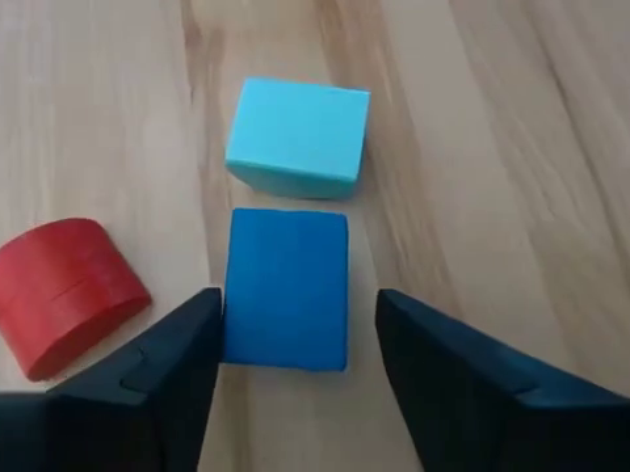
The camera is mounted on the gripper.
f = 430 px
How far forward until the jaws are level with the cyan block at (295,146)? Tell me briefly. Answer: Around 2.1 centimetres forward.
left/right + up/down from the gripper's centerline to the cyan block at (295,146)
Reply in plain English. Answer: 0.0 centimetres to the left and 4.0 centimetres up, then it's aligned.
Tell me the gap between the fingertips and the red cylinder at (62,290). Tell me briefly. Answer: Distance is 6.0 centimetres.
